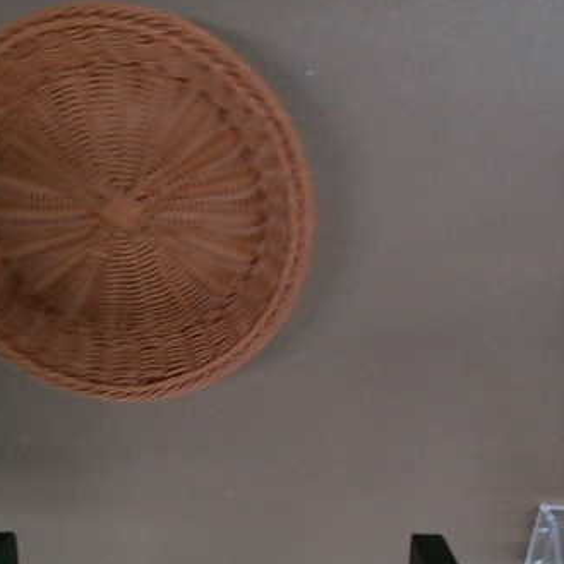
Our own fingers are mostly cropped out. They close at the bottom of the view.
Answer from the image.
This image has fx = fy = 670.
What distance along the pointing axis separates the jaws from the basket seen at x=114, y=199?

38.1 centimetres

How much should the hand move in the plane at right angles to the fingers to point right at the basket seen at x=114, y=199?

10.7 centimetres to the left; 9.4 centimetres up

